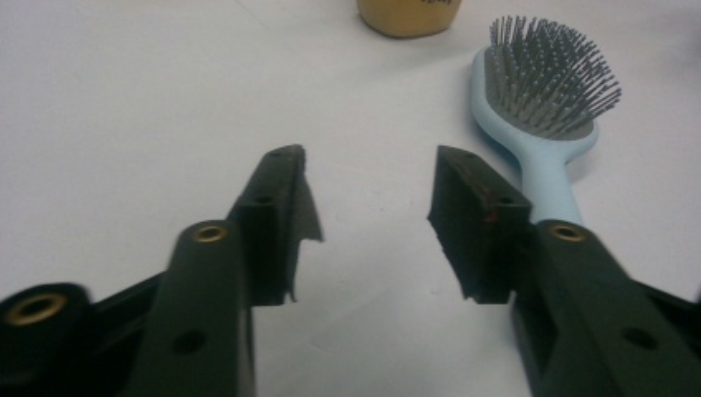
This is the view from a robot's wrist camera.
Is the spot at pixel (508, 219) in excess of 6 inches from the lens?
No.

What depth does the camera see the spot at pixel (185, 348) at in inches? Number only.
2.1

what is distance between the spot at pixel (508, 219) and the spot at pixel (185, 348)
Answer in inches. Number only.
2.8

